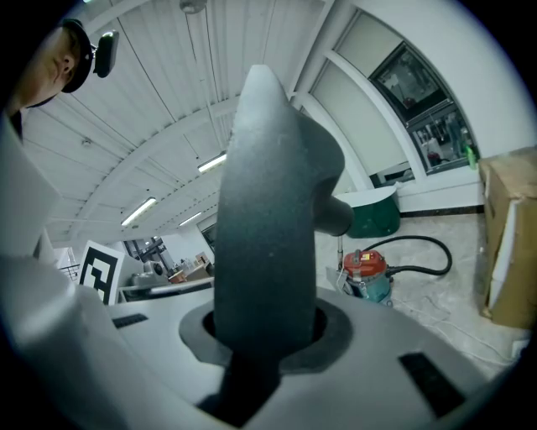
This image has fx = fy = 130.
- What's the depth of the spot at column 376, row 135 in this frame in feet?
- The spot at column 376, row 135 is at a depth of 4.1 feet.
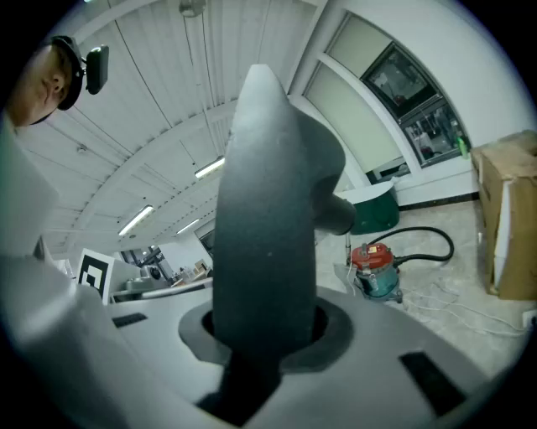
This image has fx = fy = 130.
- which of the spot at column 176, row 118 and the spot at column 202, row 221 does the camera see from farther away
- Between the spot at column 176, row 118 and the spot at column 202, row 221, the one lying at greater depth is the spot at column 202, row 221.
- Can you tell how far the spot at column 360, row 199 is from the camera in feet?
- The z-distance from the camera to the spot at column 360, row 199 is 4.9 feet.
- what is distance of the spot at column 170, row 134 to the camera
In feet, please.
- The spot at column 170, row 134 appears at a camera distance of 4.5 feet.
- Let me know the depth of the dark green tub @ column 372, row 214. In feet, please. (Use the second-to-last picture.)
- The depth at the dark green tub @ column 372, row 214 is 4.3 feet.
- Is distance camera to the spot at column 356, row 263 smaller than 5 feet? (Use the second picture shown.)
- yes
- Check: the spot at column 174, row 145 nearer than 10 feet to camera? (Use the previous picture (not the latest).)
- yes
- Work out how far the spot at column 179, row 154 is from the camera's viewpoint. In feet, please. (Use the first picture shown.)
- The camera's distance to the spot at column 179, row 154 comes out to 6.5 feet.
